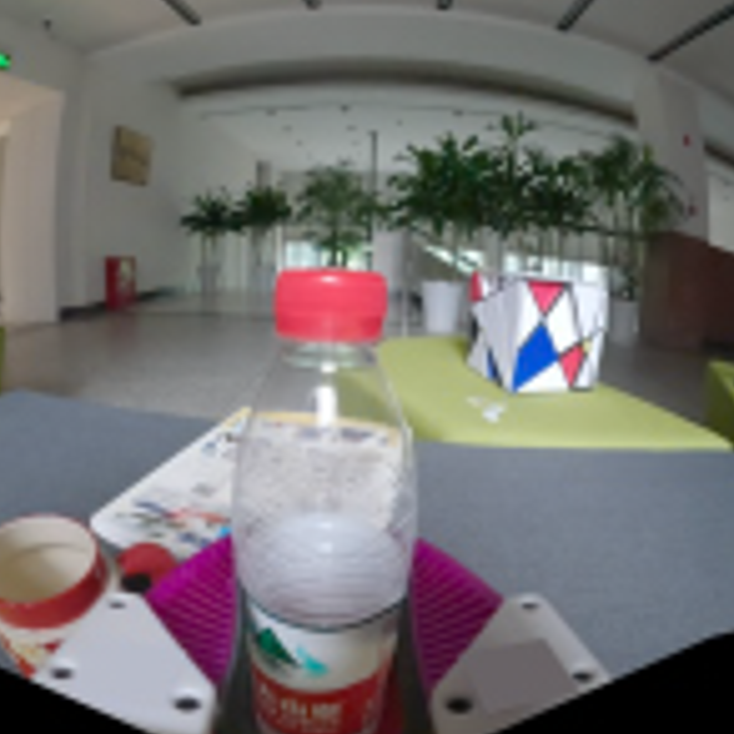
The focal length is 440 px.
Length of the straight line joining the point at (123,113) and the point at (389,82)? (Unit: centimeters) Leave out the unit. 332.9
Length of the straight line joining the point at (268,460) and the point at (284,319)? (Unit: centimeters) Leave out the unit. 3.9
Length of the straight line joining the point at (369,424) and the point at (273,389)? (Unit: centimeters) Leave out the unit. 2.8
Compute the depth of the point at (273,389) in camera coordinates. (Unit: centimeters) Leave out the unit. 12.1
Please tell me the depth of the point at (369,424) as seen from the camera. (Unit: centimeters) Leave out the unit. 11.8
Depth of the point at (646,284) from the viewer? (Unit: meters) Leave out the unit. 3.948
